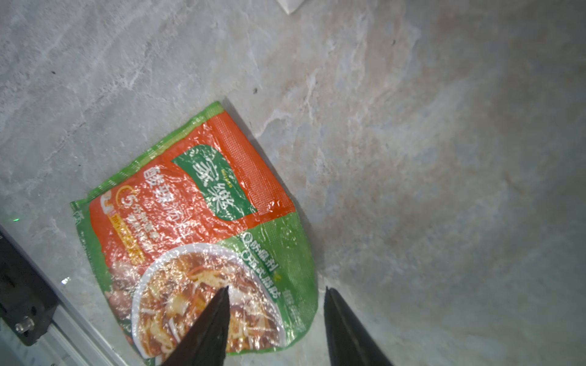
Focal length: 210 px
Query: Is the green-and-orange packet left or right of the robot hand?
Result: left
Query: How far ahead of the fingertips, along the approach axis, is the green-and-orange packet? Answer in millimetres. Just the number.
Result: 29
